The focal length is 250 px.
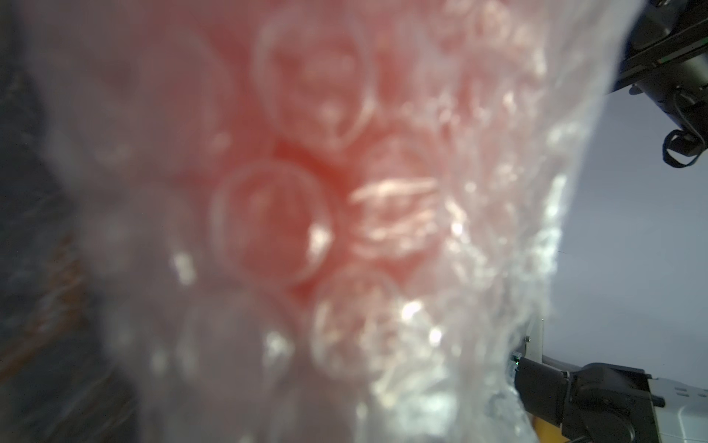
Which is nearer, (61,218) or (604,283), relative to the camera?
(61,218)

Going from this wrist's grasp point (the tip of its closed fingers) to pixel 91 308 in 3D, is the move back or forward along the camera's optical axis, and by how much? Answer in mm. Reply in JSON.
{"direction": "back", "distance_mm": 32}

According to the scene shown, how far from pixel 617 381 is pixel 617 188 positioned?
339 millimetres

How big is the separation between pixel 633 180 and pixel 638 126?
0.089 m

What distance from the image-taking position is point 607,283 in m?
0.517

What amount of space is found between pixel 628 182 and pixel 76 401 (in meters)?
0.676

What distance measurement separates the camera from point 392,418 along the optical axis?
103 mm

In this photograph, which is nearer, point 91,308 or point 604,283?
point 91,308

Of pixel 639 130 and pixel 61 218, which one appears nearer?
pixel 61 218

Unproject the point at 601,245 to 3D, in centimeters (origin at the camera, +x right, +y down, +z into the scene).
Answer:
(49.2, 5.1, 49.4)

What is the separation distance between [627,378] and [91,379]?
0.438 metres

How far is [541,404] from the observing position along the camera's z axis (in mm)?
309

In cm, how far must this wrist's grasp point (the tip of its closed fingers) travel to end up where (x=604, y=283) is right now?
67.9

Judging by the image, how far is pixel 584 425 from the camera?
272mm

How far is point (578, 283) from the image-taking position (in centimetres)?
54.0

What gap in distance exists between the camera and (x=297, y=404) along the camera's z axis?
0.082m

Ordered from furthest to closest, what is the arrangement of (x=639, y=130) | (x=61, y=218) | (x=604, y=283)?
1. (x=604, y=283)
2. (x=639, y=130)
3. (x=61, y=218)

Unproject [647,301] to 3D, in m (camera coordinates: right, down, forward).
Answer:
(0.592, 0.159, 0.501)

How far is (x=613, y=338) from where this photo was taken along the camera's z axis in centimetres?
55.5

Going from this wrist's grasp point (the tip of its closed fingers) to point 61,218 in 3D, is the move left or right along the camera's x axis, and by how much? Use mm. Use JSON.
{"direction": "left", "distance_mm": 71}

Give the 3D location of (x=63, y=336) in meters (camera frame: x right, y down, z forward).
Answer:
(-0.070, 0.027, 0.059)

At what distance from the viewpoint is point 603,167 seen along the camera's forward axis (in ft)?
1.446

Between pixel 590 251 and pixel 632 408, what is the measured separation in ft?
1.138

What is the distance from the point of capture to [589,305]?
0.550 metres

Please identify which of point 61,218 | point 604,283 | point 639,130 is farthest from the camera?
point 604,283

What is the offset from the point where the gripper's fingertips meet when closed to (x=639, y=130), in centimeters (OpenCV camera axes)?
(46.5, -18.5, 31.0)
